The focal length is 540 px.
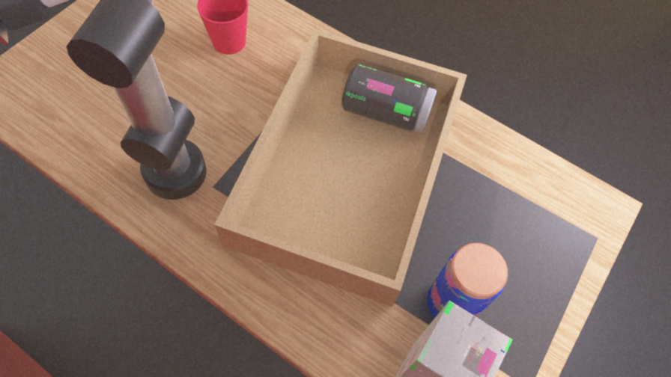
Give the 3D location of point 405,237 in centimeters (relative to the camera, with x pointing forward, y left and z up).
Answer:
(80.6, -10.4, -7.3)

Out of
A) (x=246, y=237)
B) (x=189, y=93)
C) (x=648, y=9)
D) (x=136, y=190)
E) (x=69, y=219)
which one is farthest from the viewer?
(x=648, y=9)

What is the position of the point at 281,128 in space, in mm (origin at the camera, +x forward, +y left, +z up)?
(858, 85, 95)

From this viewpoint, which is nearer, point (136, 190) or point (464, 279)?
point (464, 279)

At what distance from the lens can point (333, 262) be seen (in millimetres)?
706

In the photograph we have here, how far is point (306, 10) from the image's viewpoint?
6.224 feet

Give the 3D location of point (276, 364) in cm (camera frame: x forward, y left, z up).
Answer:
(133.0, 14.4, -43.3)

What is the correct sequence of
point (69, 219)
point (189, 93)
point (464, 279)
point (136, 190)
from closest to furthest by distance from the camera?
point (464, 279) → point (136, 190) → point (189, 93) → point (69, 219)

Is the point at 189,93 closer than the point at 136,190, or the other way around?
the point at 136,190

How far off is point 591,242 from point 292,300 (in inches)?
18.03

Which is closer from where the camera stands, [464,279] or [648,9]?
[464,279]

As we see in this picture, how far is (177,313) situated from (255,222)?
0.69 meters

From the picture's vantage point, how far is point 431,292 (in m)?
0.73

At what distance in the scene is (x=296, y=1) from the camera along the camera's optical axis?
1.91m

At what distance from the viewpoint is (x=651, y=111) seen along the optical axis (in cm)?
176.3

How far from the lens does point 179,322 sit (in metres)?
1.37

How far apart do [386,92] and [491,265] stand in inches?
12.94

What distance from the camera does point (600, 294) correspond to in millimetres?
1458

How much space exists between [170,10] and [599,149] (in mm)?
1331

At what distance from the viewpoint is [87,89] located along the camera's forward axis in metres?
0.91

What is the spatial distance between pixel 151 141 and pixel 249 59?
32.1 centimetres

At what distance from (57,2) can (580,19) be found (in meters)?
1.78

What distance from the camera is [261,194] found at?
0.83 metres
